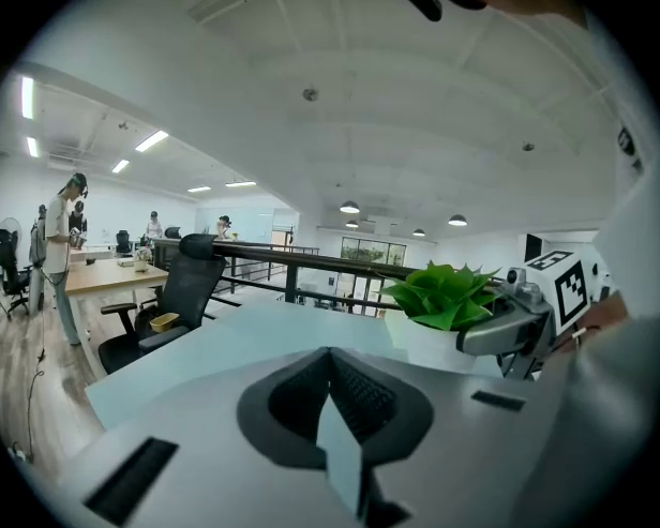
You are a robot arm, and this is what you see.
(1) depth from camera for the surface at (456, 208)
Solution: 4.87 m
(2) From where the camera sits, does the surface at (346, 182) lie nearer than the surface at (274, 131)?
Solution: Nope
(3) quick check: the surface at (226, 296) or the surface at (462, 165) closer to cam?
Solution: The surface at (226, 296)
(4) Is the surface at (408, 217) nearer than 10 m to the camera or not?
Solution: Yep
